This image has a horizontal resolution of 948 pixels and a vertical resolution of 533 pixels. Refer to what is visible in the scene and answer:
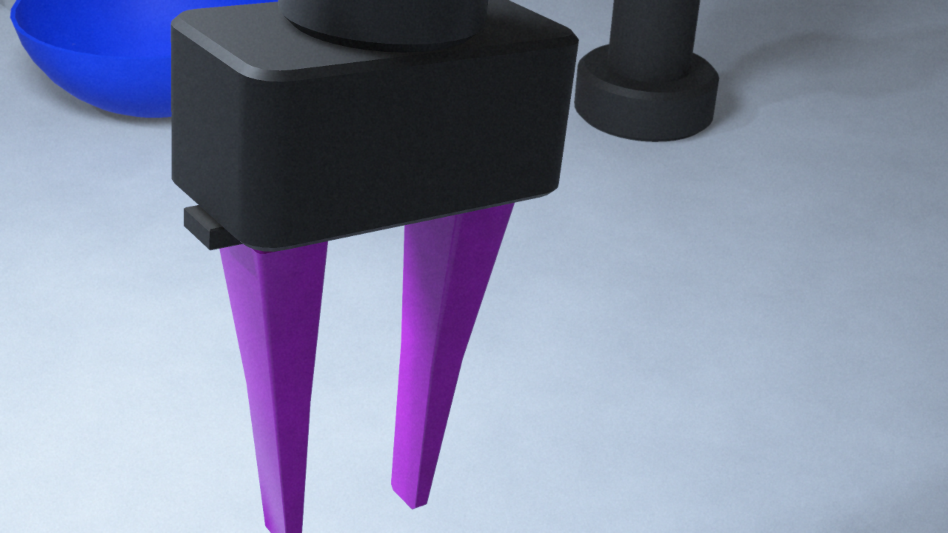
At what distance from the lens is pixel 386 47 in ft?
1.028

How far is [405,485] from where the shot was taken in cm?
41.6

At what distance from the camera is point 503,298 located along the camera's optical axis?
0.680 metres

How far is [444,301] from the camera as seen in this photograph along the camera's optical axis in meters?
0.377

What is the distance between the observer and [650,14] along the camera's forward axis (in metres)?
0.821

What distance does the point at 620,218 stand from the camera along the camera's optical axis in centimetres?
75.9

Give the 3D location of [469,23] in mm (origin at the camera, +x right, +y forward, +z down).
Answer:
(-1, 321, -60)

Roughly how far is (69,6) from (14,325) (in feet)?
1.080

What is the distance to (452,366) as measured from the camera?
393 millimetres

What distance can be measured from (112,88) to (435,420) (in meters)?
0.469

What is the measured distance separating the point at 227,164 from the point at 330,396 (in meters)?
0.303

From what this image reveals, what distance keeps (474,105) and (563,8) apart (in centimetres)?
74.6

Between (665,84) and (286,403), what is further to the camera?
(665,84)

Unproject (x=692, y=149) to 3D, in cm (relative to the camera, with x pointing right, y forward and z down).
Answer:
(14.1, 84.3, -7.6)

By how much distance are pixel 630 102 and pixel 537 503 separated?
0.359 metres

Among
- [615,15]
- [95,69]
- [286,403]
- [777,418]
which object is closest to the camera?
[286,403]

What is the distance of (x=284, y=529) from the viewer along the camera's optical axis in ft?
1.258

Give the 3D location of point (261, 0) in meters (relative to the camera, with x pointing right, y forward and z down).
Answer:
(-0.146, 0.899, -0.184)

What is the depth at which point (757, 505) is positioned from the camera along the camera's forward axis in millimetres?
551

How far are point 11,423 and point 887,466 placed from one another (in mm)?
388

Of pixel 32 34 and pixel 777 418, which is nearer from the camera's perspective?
pixel 777 418

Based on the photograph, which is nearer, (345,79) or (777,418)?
(345,79)

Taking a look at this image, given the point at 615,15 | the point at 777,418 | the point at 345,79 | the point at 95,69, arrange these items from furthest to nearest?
1. the point at 615,15
2. the point at 95,69
3. the point at 777,418
4. the point at 345,79
